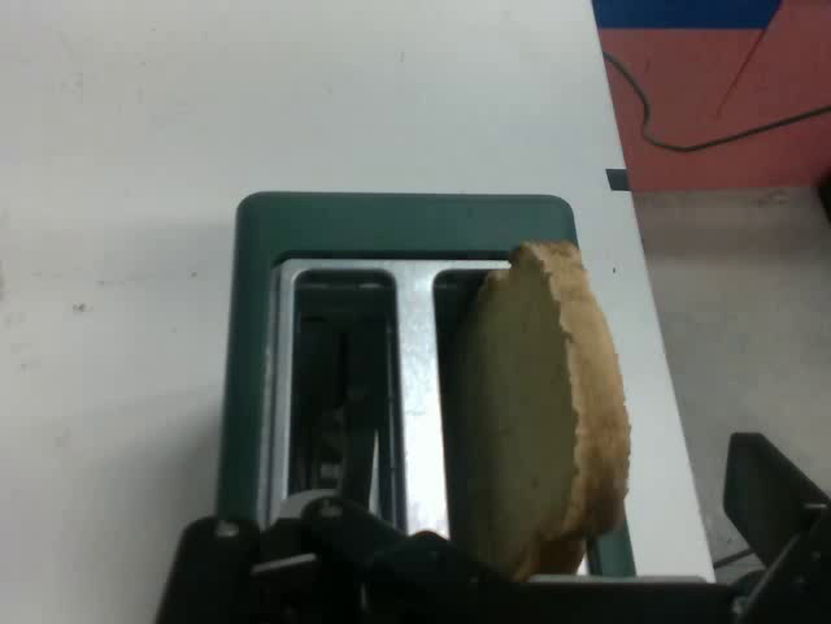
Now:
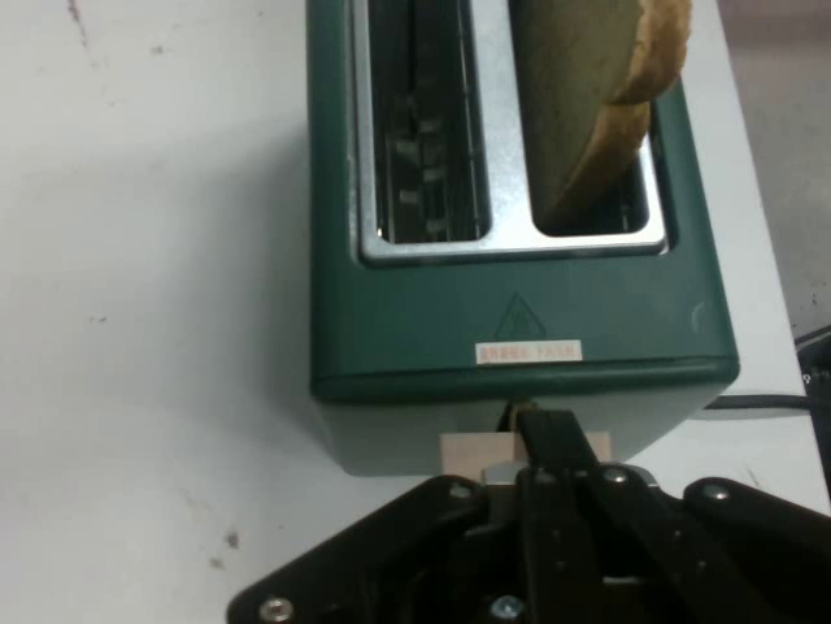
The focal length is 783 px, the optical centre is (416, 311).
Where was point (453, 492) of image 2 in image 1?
out of view
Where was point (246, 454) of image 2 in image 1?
out of view
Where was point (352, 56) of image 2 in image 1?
[270, 428]
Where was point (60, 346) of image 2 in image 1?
out of view
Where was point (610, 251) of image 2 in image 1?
out of view
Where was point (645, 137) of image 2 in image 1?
[581, 559]
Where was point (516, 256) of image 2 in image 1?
out of view
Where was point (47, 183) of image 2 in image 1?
out of view
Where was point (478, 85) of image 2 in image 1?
[403, 477]
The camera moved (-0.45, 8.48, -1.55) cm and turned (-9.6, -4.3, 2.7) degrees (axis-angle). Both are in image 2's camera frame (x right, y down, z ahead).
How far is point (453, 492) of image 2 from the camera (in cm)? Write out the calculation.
In image 1: out of view, so can't triangulate
Depth by eye: about 13.6 cm
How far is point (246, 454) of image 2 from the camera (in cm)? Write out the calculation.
In image 1: out of view, so can't triangulate
Depth by eye: about 38.2 cm
